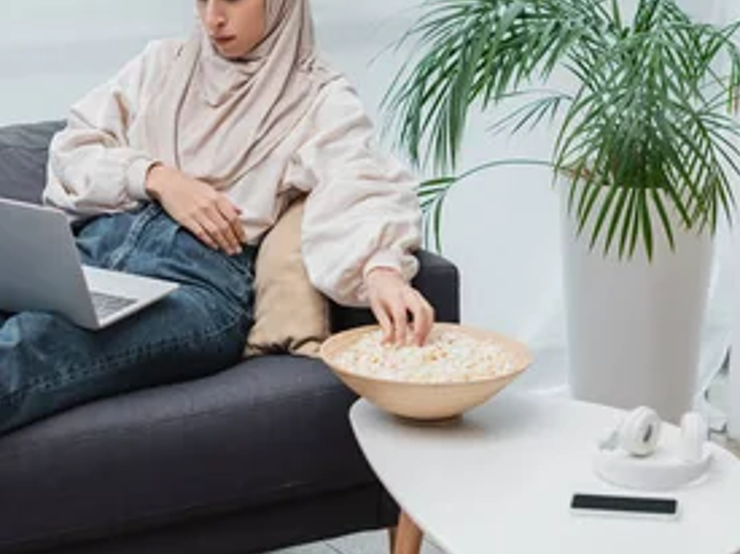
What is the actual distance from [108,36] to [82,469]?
1166 mm

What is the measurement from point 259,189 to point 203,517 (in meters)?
0.52

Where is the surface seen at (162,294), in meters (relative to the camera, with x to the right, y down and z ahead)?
(-0.29, 0.02, 3.08)

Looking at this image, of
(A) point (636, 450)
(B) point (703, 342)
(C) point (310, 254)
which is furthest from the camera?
(B) point (703, 342)

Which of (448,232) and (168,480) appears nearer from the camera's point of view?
(168,480)

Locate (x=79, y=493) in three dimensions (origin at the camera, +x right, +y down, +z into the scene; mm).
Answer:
(-388, 290, 2929)

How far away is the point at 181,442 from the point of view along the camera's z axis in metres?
2.99

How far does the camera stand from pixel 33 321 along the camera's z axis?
117 inches

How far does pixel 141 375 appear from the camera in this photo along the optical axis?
10.1 feet

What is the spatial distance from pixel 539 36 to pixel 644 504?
1232 mm

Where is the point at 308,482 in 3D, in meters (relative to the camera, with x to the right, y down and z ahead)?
(-0.09, 0.29, 3.12)

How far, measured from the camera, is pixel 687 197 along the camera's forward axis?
153 inches

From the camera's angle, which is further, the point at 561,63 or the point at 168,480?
the point at 561,63

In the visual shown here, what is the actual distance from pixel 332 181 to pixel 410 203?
121mm

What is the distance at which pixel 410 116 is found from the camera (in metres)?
3.78

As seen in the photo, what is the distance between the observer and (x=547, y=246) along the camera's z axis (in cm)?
440

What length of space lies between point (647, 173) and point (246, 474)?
0.96 m

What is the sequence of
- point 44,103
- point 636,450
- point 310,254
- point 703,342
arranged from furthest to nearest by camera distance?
point 703,342
point 44,103
point 310,254
point 636,450

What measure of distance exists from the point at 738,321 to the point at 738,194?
236 millimetres

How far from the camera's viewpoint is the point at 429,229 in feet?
13.7

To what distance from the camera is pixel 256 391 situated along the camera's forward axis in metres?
3.07

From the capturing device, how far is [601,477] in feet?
8.88

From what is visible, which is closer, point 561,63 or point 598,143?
point 598,143
